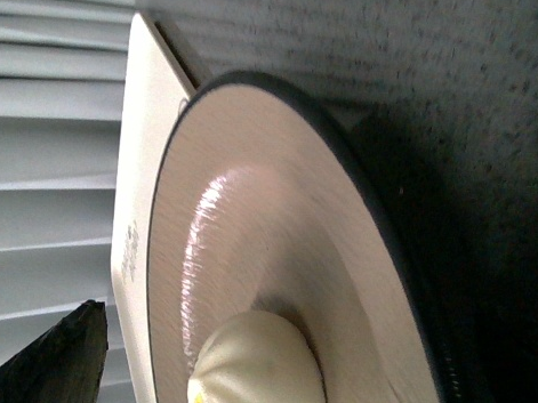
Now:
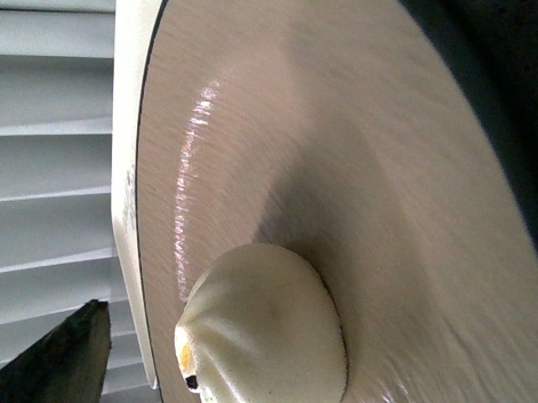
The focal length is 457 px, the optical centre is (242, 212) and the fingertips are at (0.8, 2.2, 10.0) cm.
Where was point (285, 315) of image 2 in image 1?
[278, 371]
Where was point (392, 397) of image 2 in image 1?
out of view
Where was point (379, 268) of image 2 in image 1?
[349, 337]
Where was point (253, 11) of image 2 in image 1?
[255, 139]
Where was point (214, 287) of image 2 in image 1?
[221, 347]
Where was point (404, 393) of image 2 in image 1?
out of view
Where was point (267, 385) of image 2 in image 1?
out of view
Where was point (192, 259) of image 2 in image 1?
[197, 318]
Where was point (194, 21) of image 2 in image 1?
[208, 132]
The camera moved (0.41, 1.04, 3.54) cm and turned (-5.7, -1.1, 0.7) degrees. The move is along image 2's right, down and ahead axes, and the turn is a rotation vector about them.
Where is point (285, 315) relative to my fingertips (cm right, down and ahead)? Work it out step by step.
Same point in image 1: (278, 371)
Lens distortion: small
Without the rotation = (278, 371) rotated by (5.7, 1.1, -0.7) degrees = (287, 321)
Parallax in y = 321 - 315 = 6 px, too small to triangulate
Depth ≈ 11.5 cm
Right of the camera = (x - centre x) × depth / focal length = (285 - 242) × 11.5 / 457 = 1.1 cm
Down from the camera = (y - centre y) × depth / focal length = (315 - 212) × 11.5 / 457 = 2.6 cm
Offset = (right, down, depth) - fingertips = (1.1, 2.6, 11.5) - (0.8, 2.2, 10.0) = (0.3, 0.4, 1.5) cm
Between the fingers? maybe
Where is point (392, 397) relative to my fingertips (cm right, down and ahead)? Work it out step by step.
Same point in image 1: out of view, so can't triangulate
Depth ≈ 10.5 cm
Right of the camera = (x - centre x) × depth / focal length = (392 - 242) × 10.5 / 457 = 3.4 cm
Down from the camera = (y - centre y) × depth / focal length = (397 - 212) × 10.5 / 457 = 4.3 cm
Offset = (right, down, depth) - fingertips = (3.4, 4.3, 10.5) - (0.8, 2.2, 10.0) = (2.6, 2.1, 0.5) cm
Between the fingers? no
